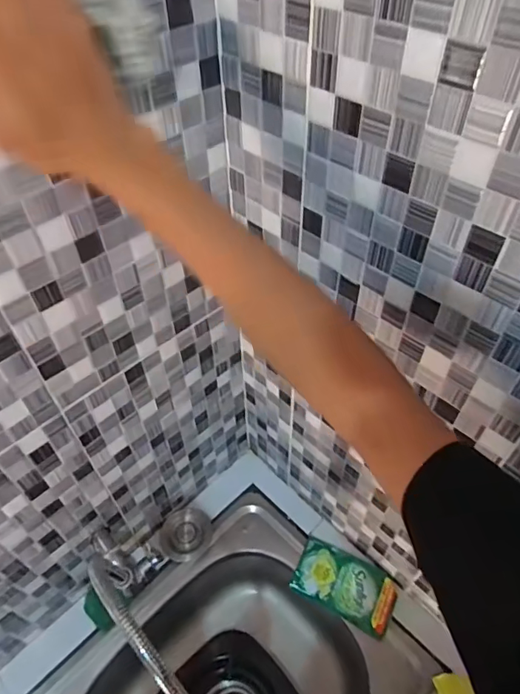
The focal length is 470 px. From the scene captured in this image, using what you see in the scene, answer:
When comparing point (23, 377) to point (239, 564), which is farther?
point (239, 564)

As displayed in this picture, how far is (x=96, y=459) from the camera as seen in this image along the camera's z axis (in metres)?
0.57

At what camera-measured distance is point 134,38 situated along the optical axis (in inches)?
12.43

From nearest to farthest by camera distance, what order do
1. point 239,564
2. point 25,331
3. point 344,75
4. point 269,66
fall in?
1. point 344,75
2. point 269,66
3. point 25,331
4. point 239,564

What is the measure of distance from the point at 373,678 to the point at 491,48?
761 millimetres

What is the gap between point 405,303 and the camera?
1.318 feet

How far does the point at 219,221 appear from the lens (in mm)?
335

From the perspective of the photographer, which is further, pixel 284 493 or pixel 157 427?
pixel 284 493

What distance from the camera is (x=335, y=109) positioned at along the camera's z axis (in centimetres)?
34.8

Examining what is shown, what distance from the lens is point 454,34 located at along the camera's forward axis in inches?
10.41

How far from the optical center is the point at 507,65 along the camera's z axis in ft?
0.84

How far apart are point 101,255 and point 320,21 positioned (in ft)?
0.82

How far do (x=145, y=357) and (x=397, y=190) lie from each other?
1.069 ft

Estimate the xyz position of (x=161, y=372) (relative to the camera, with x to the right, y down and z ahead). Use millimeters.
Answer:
(-120, 31, 575)

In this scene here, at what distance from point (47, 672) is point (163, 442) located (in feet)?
1.21

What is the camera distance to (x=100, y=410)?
0.53m

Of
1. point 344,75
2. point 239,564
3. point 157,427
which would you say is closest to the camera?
point 344,75

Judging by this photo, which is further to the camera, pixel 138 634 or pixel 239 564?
pixel 239 564

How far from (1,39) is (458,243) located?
307 mm

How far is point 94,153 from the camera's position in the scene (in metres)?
0.31

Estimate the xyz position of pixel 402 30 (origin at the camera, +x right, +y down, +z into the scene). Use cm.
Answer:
(8.5, -18.9, 28.4)

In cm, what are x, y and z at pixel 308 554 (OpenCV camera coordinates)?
(7.8, 33.4, 76.0)

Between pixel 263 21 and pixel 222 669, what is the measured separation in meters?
0.85
